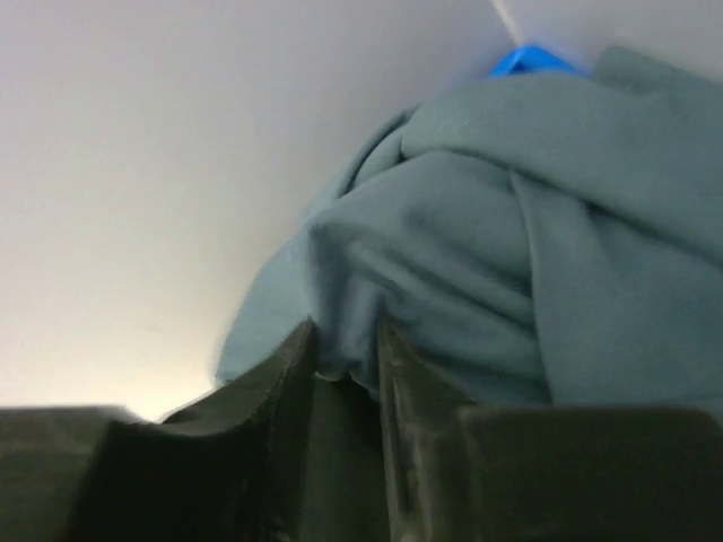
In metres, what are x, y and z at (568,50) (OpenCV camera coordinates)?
(0.113, -0.124, 0.244)

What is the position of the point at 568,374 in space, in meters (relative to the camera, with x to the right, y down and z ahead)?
(0.059, 0.029, 0.128)

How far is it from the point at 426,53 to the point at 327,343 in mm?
205

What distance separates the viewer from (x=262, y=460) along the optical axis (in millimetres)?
72

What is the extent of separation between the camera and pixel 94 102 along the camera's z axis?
0.190 metres

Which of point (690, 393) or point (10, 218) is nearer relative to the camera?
point (690, 393)

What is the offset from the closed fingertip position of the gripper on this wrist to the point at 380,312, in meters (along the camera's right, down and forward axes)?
(0.011, -0.008, -0.012)

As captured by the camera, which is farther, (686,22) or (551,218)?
(686,22)

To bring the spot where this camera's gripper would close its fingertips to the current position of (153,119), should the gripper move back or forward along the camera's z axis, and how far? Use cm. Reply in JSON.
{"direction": "forward", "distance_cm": 5.8}

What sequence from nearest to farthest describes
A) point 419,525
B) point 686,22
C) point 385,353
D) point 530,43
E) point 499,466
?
point 499,466 → point 419,525 → point 385,353 → point 686,22 → point 530,43

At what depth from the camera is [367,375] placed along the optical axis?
0.434ft

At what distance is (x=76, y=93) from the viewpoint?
0.184 m

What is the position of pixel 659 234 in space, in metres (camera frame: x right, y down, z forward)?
(0.096, -0.013, 0.143)

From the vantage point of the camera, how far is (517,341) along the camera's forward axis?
0.134m

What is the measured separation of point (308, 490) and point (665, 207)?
0.141 meters

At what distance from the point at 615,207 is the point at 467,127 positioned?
5.7 cm

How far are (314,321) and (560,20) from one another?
0.690ft

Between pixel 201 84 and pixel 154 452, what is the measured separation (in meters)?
0.205

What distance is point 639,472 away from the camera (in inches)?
1.20

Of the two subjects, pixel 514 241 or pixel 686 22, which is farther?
pixel 686 22

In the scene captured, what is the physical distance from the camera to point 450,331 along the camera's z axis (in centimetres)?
13.5

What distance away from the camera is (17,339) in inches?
9.87

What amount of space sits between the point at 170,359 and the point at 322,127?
206 mm

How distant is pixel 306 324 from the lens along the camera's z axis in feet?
0.449

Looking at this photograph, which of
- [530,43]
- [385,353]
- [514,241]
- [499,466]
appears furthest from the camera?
[530,43]

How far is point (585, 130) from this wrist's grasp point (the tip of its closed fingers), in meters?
0.111

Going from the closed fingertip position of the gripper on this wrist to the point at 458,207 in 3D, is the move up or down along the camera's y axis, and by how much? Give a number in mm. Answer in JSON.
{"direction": "up", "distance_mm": 41}
